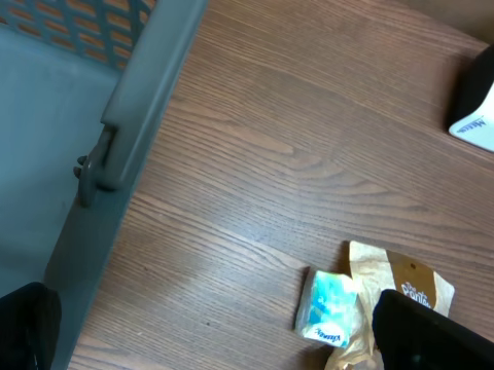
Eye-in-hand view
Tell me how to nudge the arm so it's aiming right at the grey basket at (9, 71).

21.4cm to the left and 2.7cm up

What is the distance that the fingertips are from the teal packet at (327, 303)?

29.8cm

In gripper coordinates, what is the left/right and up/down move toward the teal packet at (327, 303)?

12.1cm to the right and 19.4cm down

